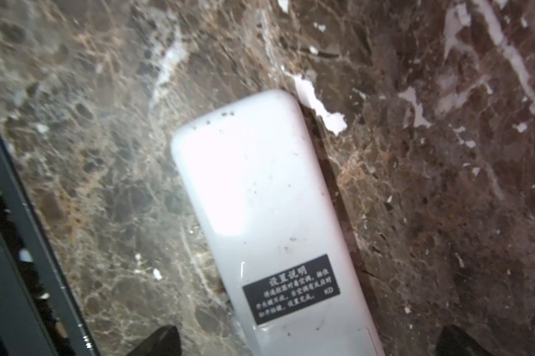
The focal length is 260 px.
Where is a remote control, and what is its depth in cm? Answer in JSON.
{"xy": [280, 214], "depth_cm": 10.2}
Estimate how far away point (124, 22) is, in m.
0.110
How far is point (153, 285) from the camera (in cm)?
12.4
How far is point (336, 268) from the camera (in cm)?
10.5
